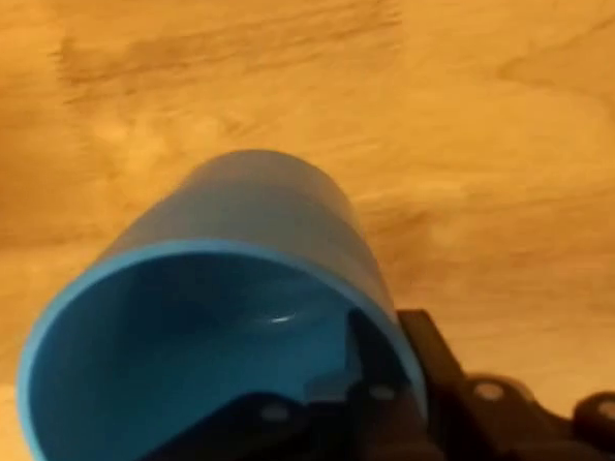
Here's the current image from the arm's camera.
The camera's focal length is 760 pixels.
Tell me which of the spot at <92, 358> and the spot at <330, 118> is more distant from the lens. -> The spot at <330, 118>, I'd say.
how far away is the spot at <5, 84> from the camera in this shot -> I'd estimate 12.1 inches.
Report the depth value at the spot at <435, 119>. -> Close to 11.9 inches.
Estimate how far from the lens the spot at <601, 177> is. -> 12.1 inches from the camera.
